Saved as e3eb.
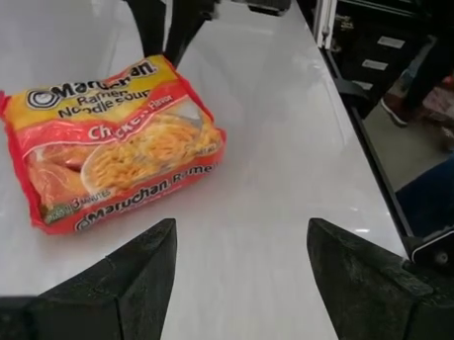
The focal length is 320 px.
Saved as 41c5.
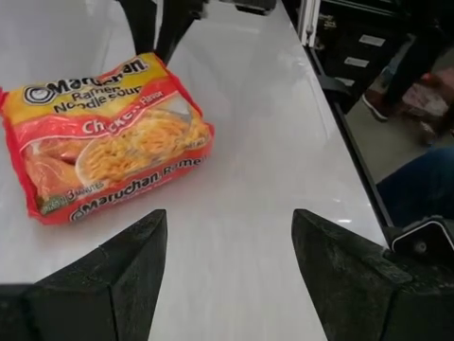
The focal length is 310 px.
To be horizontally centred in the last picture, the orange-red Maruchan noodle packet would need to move right.
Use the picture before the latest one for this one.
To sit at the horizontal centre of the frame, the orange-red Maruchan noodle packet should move right.
